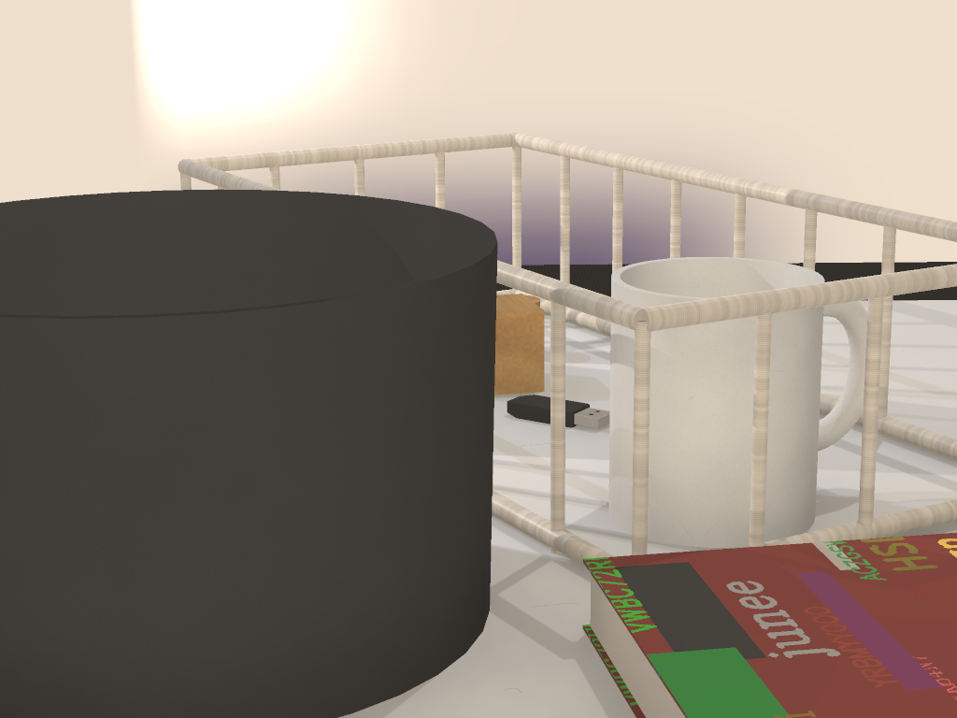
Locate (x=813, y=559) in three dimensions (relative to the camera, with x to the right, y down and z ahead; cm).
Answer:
(9.9, 5.9, 53.9)

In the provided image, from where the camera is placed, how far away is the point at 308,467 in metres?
0.47

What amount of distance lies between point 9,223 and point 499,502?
19.2 cm

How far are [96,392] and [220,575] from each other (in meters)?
0.06

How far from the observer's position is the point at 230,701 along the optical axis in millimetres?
472

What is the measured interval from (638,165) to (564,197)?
0.07 m

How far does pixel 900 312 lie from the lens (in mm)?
954

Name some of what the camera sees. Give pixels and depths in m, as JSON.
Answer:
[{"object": "plug", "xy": [541, 411], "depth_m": 0.758}]

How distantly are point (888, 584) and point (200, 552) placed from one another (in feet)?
0.65

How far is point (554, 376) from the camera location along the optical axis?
593 mm

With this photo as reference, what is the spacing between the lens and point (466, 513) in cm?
51.7

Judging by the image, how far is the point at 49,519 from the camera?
45.5 cm

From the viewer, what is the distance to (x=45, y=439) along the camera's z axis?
0.45m

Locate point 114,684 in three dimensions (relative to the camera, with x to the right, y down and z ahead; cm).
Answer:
(-9.3, 8.3, 46.6)

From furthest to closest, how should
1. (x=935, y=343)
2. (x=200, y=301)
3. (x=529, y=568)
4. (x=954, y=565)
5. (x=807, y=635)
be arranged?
(x=935, y=343), (x=200, y=301), (x=529, y=568), (x=954, y=565), (x=807, y=635)

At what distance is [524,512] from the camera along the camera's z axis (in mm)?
624

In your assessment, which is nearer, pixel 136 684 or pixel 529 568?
pixel 136 684

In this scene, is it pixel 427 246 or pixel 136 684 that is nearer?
pixel 136 684
